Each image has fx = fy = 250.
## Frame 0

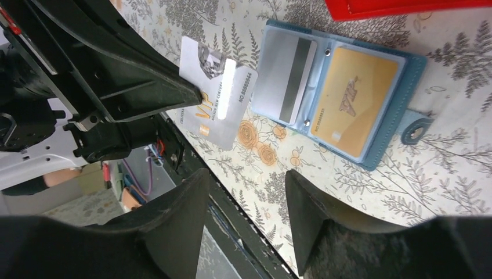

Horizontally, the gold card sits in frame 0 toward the right.
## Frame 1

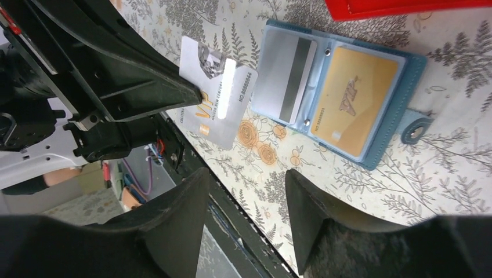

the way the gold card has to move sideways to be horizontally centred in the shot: left.
